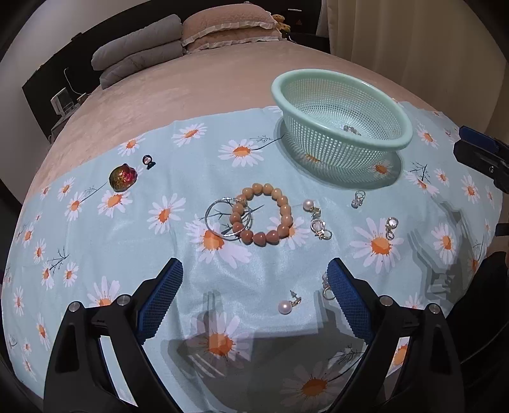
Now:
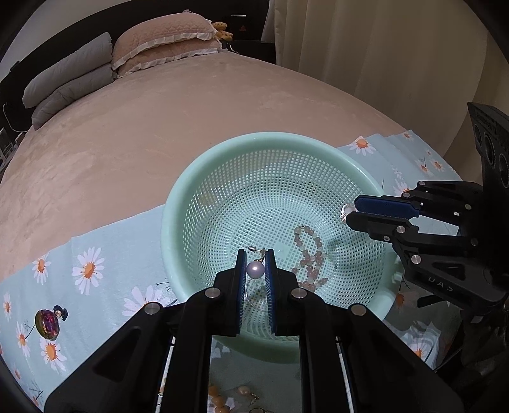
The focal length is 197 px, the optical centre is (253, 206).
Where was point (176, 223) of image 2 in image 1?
[280, 87]
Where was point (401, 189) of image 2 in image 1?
[423, 132]
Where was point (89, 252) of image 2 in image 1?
[192, 126]
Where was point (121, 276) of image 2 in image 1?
[221, 135]
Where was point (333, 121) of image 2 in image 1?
hidden
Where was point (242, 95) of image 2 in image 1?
[305, 67]
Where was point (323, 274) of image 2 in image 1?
hidden
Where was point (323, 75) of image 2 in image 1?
[372, 69]
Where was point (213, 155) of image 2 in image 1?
[297, 72]
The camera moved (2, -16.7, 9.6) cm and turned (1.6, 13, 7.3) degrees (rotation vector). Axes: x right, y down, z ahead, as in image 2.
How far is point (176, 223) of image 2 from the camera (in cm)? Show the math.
Same point in image 1: (280, 87)
Lens distortion: too large to triangulate
Depth by eye: about 13.7 cm
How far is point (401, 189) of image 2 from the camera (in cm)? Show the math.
Same point in image 1: (423, 132)
Lens distortion: too large to triangulate
Depth by eye: about 27.0 cm
